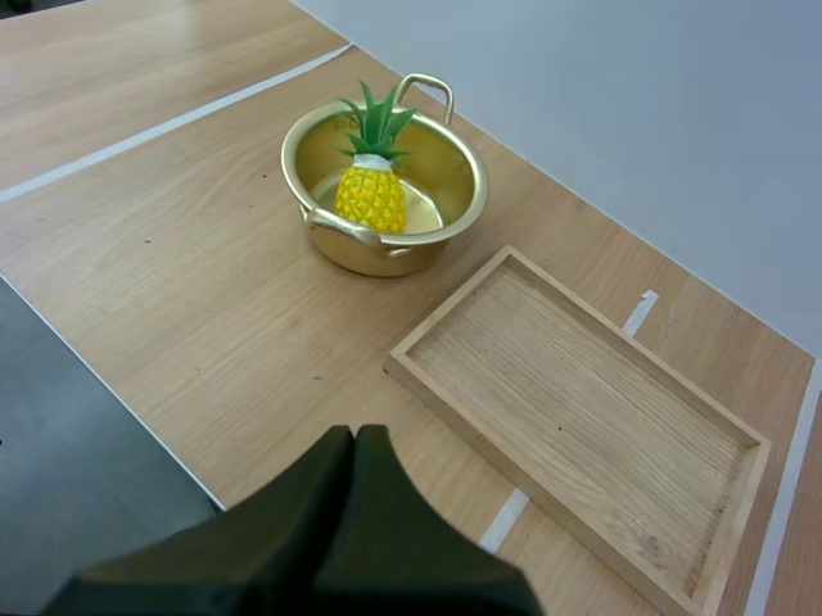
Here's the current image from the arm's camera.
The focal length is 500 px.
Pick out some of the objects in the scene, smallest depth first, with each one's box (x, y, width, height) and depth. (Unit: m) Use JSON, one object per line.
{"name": "wooden tray", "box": [387, 248, 382, 368], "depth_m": 0.363}
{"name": "yellow toy pineapple", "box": [335, 82, 80, 153], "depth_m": 0.389}
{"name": "gold metal pot", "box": [281, 73, 207, 204], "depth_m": 0.460}

